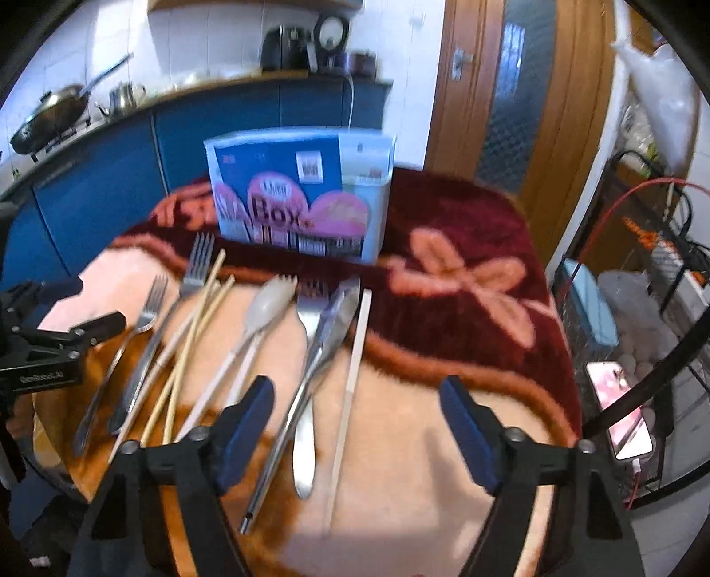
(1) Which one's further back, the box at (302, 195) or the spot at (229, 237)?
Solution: Farther: the spot at (229, 237)
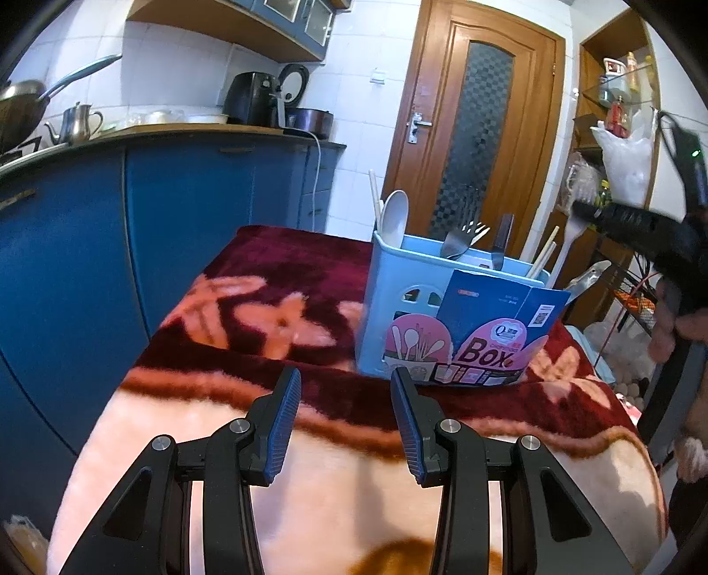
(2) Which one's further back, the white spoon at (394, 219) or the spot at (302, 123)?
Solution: Farther: the spot at (302, 123)
